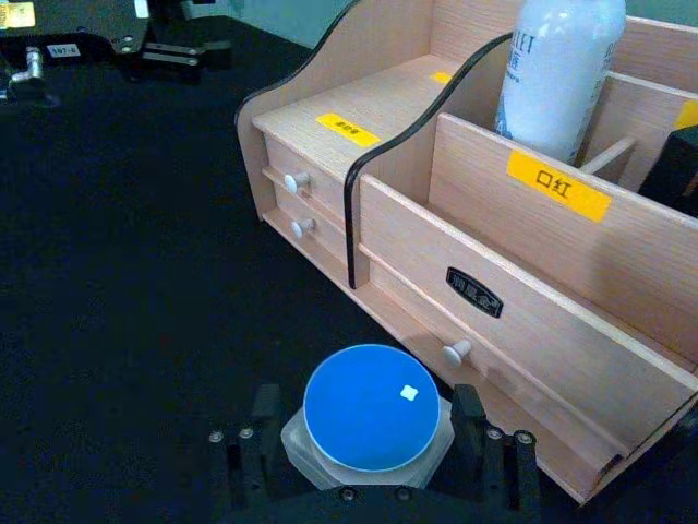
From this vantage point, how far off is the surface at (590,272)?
20.4 cm

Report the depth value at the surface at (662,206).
16.7 cm

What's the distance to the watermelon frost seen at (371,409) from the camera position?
16.7 cm

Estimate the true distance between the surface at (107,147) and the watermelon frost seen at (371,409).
40.8 cm

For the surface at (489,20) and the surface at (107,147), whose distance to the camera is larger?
The surface at (107,147)

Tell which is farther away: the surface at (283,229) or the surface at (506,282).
The surface at (283,229)

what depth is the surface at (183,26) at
71.9 cm

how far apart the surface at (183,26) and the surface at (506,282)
76.1 cm

